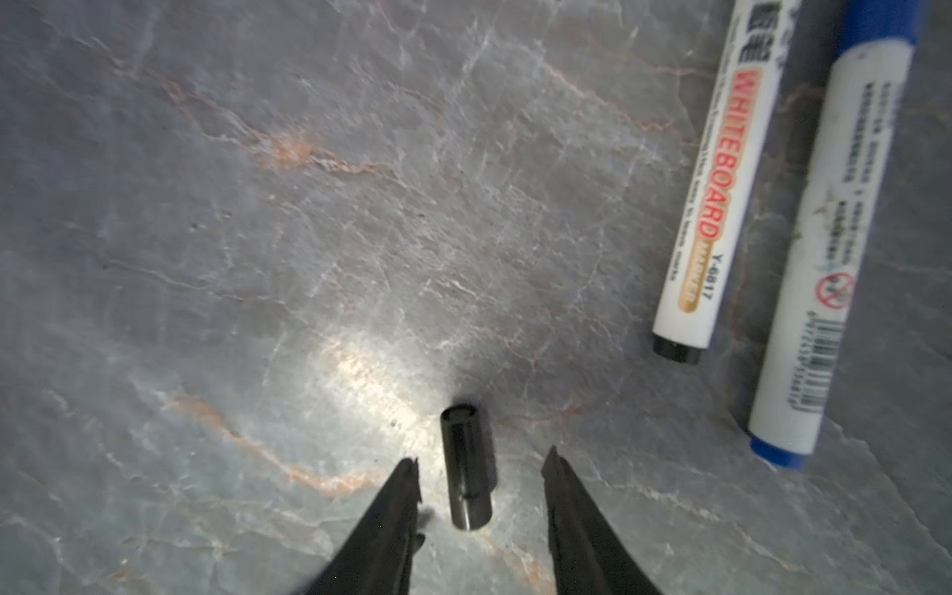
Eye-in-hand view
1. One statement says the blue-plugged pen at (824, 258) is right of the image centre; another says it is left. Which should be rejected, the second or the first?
the second
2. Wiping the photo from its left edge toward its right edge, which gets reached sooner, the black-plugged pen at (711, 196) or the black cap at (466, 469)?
the black cap
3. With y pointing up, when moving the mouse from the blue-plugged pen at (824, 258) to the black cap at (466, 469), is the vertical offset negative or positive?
negative
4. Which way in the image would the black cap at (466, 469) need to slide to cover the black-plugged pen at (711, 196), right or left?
right
